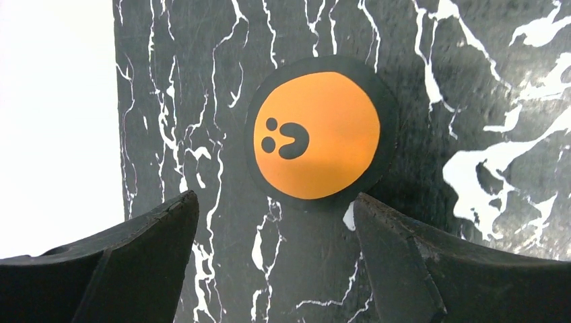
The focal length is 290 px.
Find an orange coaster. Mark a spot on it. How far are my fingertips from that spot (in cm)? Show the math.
Where the fingertips would meet: pixel (275, 199), depth ~ 14.9 cm
Orange coaster: pixel (320, 134), depth ~ 15.6 cm
Forward = object depth - fingertip depth = 15.6 - 14.9 = 0.7 cm
Right of the fingertips ~ 2.4 cm
Down from the fingertips ~ -3.4 cm
Distance = sqrt(forward**2 + right**2 + down**2) = sqrt(0.7**2 + 2.4**2 + (-3.4)**2) = 4.2 cm
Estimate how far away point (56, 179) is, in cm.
24.6
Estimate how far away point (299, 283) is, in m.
0.180
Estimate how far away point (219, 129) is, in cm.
19.1
